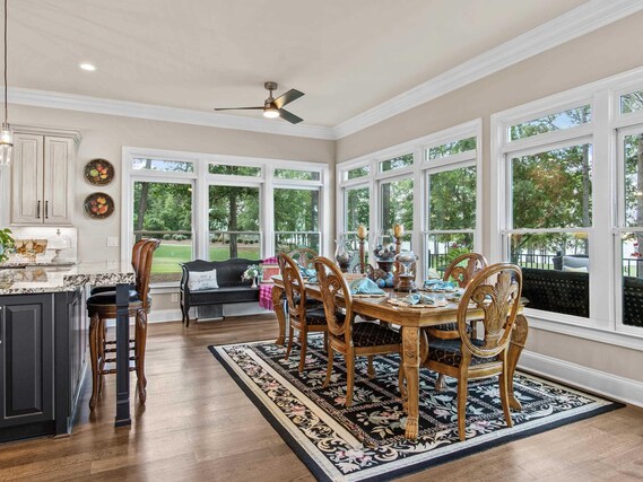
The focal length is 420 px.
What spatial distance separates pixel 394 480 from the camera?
2064 mm

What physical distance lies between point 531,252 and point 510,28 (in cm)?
202

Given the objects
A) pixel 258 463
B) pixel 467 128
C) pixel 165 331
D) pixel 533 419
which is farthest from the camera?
pixel 165 331

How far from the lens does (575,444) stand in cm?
242

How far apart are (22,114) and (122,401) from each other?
14.6 feet

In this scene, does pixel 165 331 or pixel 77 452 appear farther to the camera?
pixel 165 331

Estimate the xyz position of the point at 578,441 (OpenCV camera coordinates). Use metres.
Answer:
(1.52, 1.19, 2.45)

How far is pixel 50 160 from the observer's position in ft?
17.0

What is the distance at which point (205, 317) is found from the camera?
614 cm

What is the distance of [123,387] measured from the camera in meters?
2.71

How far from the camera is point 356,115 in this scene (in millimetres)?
6306

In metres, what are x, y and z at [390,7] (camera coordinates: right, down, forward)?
(0.55, -1.85, 3.29)

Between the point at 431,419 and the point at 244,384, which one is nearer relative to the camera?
the point at 431,419

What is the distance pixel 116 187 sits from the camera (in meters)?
5.77

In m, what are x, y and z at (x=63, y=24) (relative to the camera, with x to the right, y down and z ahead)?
(-2.22, -1.87, 3.62)

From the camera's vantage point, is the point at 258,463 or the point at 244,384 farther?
the point at 244,384

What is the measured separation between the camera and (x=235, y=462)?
2.25 metres

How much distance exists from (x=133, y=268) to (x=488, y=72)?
383 centimetres

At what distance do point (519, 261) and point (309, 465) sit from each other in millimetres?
2895

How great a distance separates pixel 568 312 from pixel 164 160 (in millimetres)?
5408

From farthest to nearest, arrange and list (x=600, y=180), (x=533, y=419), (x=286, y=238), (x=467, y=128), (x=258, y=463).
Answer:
(x=286, y=238)
(x=467, y=128)
(x=600, y=180)
(x=533, y=419)
(x=258, y=463)

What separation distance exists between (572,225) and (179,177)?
509 centimetres

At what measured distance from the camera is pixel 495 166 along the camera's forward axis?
4.14 meters
